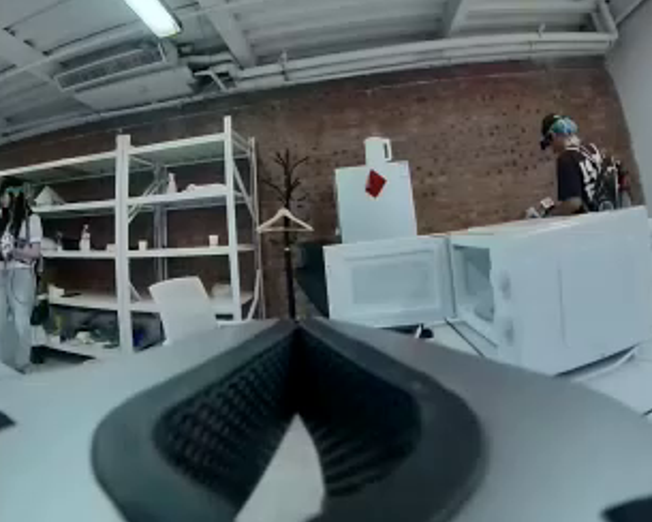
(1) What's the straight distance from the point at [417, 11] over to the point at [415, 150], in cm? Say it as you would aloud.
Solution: one hundred sixteen centimetres
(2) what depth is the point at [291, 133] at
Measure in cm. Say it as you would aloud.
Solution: two hundred sixty centimetres
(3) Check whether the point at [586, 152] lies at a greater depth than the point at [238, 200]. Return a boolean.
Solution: false
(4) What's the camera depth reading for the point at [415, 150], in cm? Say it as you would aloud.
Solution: two hundred fifty-one centimetres
